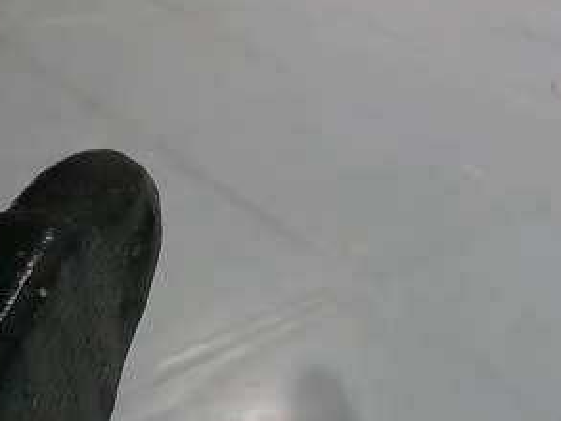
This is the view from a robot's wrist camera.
Question: Give me the range from the camera to pixel (x=498, y=226).
Answer: 314 mm

Question: How much distance separates the camera from pixel (x=552, y=328)?
Answer: 265 mm

Question: Which one is more in the foreground, pixel (x=309, y=35) or pixel (x=357, y=282)?
Answer: pixel (x=357, y=282)

Question: From the camera, how far is pixel (x=412, y=230)?
Answer: 297 mm

Question: How far back from the lens is pixel (x=224, y=259)?
Answer: 260 mm

Question: From this vantage point, how far off is pixel (x=230, y=314)?
Answer: 239 mm

Question: Compute the norm of the vector from pixel (x=309, y=35) to pixel (x=412, y=230).
Answer: 186 mm

Question: how far pixel (x=357, y=282) from pixel (x=552, y=328)
Answer: 70 mm

